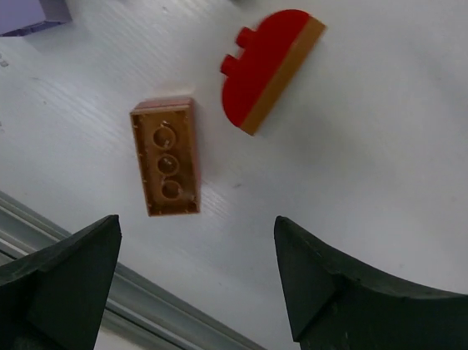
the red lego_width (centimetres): 2.8
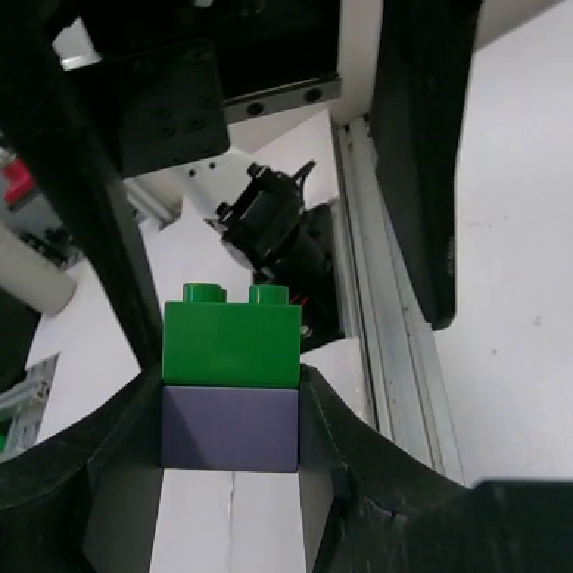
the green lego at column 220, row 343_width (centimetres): 1.9
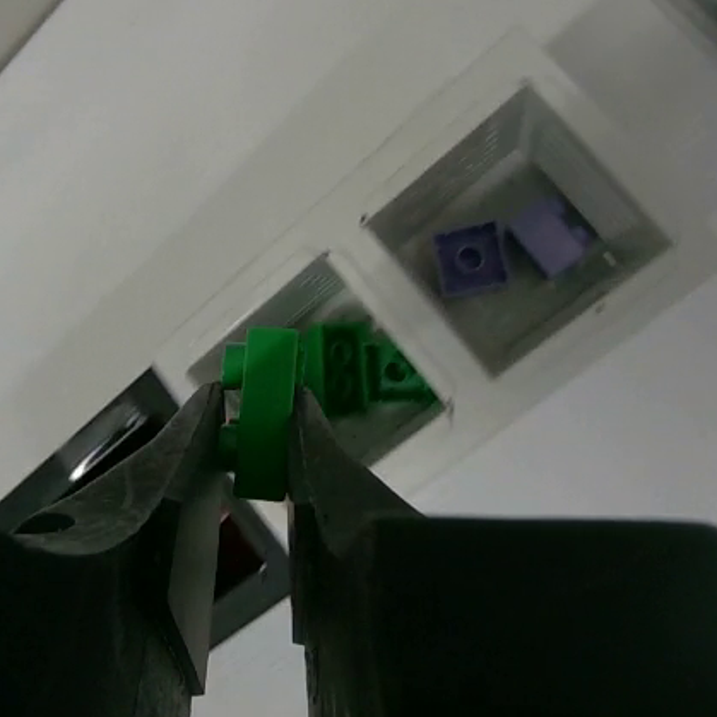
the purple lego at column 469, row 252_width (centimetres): 3.2
